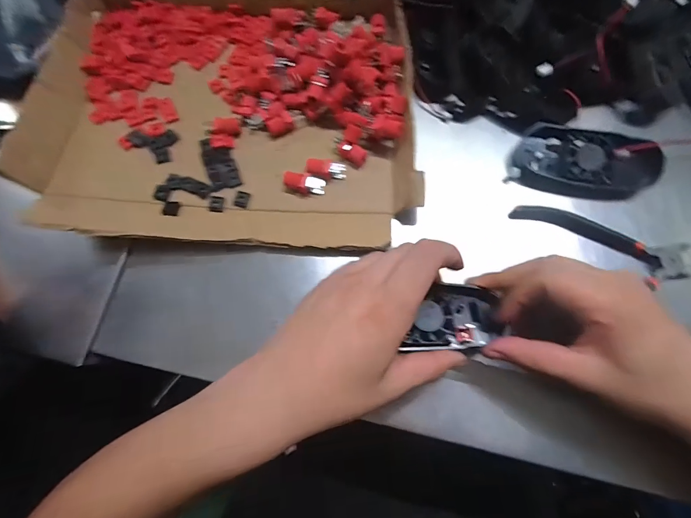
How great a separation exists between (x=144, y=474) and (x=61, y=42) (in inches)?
15.27

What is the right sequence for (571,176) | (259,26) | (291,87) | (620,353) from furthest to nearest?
(259,26)
(291,87)
(571,176)
(620,353)

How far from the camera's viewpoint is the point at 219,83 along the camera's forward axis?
0.340m

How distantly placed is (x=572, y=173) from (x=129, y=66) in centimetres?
42.5

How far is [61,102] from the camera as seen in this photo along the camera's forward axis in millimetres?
327

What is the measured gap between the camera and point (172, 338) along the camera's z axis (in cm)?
43.0

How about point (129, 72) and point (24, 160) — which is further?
point (129, 72)

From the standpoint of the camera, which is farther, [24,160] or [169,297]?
[169,297]

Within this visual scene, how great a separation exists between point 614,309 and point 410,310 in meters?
0.116

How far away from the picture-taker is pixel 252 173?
0.316m

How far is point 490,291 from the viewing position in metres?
0.250

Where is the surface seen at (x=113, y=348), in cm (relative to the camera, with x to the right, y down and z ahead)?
(-24.0, 9.3, 36.4)

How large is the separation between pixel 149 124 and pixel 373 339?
11.75 inches

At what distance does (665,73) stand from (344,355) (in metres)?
0.378

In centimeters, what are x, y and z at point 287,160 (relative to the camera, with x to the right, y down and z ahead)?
(-5.4, -9.3, 32.0)

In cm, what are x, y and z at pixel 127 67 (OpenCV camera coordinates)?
(-21.2, -18.8, 33.8)

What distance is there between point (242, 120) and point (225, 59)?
0.265 feet

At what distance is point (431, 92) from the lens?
0.331 meters

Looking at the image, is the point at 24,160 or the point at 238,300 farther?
the point at 238,300

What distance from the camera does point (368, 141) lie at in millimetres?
311

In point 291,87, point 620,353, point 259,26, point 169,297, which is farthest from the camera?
point 169,297

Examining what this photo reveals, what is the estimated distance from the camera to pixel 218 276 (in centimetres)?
48.7

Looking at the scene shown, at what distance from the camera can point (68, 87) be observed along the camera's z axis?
0.333 metres
